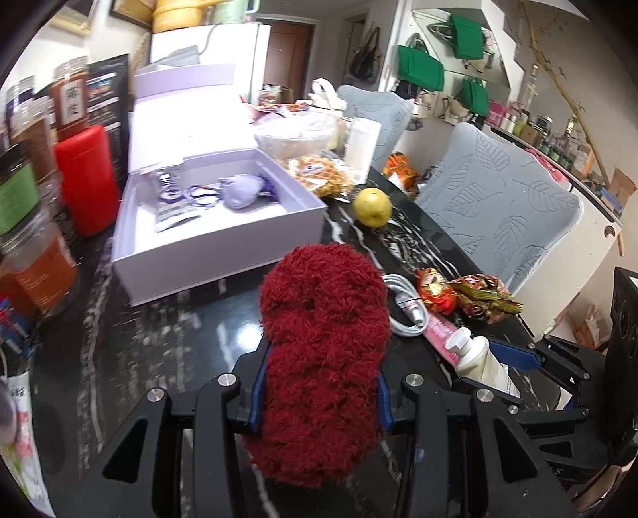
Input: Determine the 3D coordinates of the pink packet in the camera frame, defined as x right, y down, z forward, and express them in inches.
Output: (4.8, 2.4, 8.6)
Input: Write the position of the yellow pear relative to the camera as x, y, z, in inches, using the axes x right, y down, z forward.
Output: (2.9, -3.2, 12.3)
